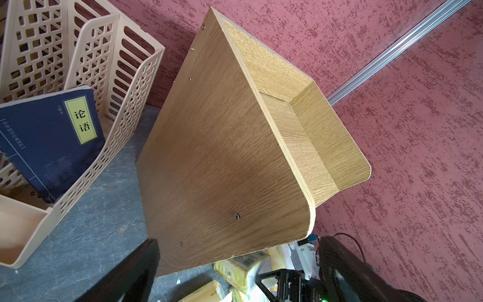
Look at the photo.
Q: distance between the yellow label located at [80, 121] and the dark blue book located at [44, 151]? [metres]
0.069 m
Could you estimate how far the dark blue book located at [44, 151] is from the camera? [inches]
11.1 in
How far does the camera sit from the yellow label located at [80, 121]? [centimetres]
31.4 cm
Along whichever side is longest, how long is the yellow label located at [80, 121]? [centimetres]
8.6 cm
